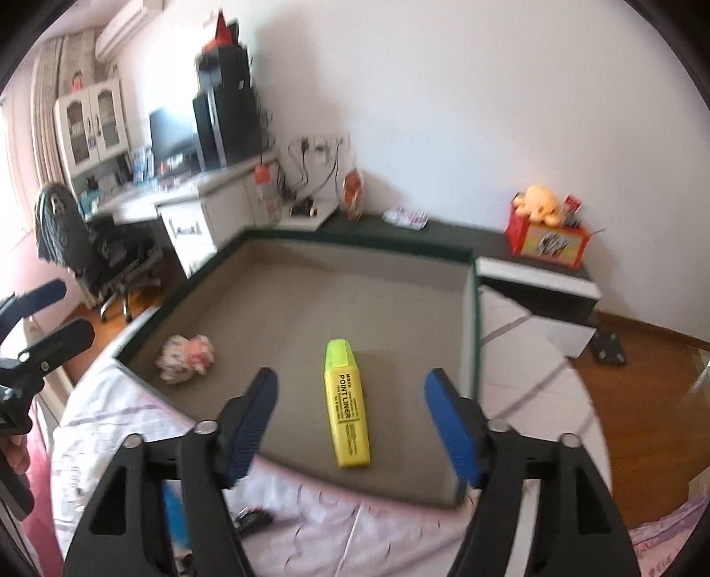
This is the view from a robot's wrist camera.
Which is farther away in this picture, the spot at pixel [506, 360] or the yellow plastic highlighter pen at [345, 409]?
the spot at pixel [506, 360]
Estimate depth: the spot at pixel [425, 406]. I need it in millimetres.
190 millimetres
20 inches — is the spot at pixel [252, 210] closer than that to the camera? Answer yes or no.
no
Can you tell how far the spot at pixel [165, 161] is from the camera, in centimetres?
120.0 centimetres
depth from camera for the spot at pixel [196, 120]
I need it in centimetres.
79.5 centimetres
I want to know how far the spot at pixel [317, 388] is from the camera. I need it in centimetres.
21.0 centimetres
